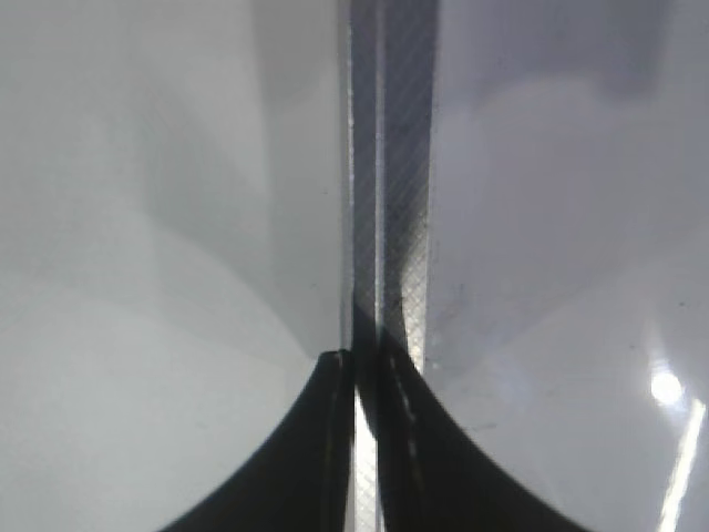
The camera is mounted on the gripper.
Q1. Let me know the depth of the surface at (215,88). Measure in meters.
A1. 0.100 m

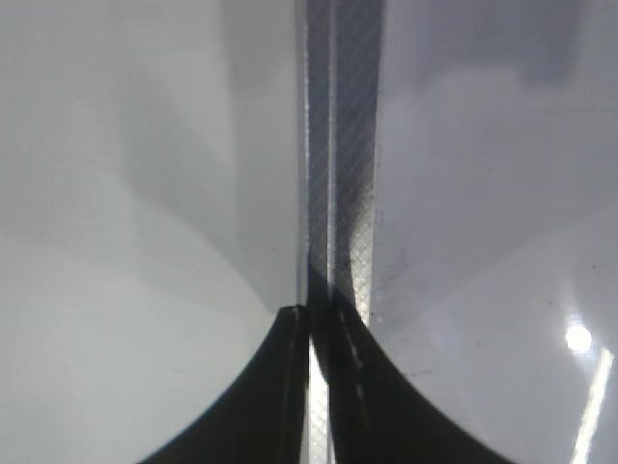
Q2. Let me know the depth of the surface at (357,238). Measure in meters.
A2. 0.115 m

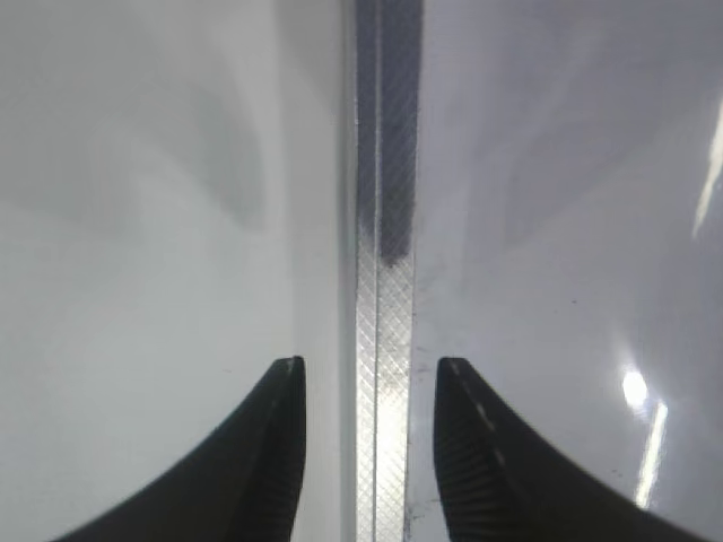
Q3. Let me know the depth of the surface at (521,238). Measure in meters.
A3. 0.153 m

